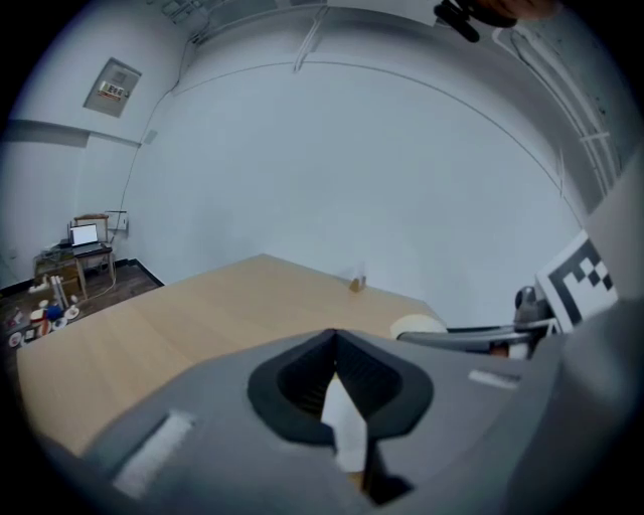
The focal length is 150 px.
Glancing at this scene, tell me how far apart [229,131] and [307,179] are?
26.60 inches

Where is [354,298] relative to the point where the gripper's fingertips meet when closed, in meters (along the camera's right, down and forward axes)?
(0.111, 0.123, 0.510)

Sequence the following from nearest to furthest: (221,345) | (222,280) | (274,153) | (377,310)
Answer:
(221,345) → (222,280) → (377,310) → (274,153)

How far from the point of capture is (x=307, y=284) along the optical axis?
628 millimetres

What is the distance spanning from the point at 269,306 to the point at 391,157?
2.857 ft

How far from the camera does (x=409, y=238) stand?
0.736 m

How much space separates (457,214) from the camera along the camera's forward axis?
0.675m

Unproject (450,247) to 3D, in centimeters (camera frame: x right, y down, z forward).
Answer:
(69.3, -4.7, 71.2)

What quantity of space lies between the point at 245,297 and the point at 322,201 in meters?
0.575

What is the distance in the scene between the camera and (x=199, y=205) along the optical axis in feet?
2.723

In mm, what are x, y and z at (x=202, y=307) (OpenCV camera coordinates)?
(-307, 127, 307)

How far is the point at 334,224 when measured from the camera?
0.770m

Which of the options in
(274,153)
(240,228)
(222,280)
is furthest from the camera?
(240,228)

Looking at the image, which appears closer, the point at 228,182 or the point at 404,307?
the point at 404,307

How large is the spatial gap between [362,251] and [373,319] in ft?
1.234

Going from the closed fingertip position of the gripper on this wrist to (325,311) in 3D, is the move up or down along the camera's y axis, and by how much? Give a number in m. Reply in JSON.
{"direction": "down", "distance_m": 0.123}

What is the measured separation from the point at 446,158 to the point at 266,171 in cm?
101.6

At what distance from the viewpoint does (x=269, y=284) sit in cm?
53.0

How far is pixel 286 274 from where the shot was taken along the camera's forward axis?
2.163 feet

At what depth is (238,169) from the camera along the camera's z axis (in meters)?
0.766

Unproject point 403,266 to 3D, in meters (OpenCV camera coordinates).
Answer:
(0.412, 0.052, 0.765)

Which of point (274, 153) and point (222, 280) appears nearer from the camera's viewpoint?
point (222, 280)

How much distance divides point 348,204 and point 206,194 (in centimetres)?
91.7

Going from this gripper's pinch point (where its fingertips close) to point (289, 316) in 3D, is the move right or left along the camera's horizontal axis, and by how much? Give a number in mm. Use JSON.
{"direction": "left", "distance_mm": 110}

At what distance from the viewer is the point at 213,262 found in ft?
2.934

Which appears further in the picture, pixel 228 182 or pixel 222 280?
pixel 228 182

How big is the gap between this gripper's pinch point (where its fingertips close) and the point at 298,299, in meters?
0.409
